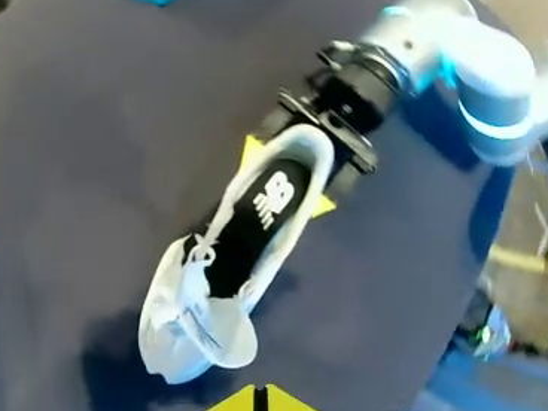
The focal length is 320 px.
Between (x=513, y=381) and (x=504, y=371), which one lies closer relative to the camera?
(x=513, y=381)

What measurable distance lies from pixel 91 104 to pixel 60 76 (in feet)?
0.279

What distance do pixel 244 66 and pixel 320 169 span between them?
21.1 cm

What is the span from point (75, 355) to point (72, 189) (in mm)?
202

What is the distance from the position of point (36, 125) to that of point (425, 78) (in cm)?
48.8

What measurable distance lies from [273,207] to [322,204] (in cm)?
5.3

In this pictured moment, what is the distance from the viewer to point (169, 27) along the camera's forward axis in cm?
38.9

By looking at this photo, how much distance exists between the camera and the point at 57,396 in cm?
27.5

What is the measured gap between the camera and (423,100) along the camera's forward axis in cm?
45.0

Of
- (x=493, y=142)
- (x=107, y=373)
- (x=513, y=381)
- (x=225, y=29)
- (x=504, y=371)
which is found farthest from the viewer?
(x=504, y=371)

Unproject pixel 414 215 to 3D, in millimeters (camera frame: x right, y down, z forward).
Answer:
(195, 7, 408)

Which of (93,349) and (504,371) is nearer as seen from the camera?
(93,349)

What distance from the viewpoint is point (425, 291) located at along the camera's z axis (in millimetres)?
392

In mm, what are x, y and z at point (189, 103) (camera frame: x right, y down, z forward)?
(-103, -132, 374)

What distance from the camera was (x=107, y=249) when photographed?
0.325 metres

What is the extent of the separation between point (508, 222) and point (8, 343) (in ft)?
6.656

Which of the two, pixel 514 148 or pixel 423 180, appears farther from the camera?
pixel 423 180

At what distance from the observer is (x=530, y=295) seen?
55.00 inches

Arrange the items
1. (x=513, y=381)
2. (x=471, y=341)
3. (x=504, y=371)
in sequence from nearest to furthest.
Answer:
1. (x=513, y=381)
2. (x=504, y=371)
3. (x=471, y=341)

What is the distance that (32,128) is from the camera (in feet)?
1.076

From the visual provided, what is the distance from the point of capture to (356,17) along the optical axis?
45.8 centimetres

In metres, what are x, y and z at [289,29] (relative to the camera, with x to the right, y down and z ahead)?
(0.025, -0.270, 0.424)

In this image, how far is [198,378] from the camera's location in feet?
1.043
